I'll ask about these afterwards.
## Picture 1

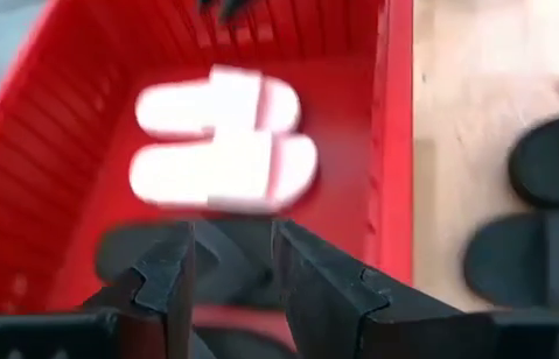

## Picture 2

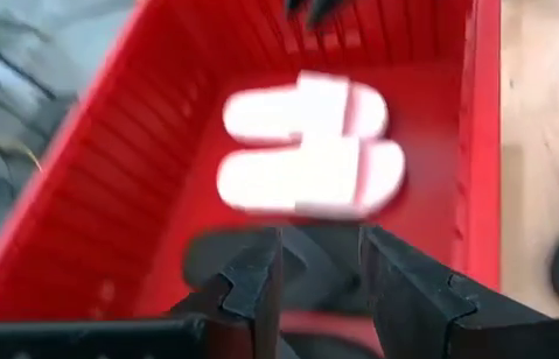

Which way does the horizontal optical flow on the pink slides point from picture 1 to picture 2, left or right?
right

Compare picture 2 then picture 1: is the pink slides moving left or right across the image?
left

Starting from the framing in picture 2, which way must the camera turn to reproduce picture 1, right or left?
right

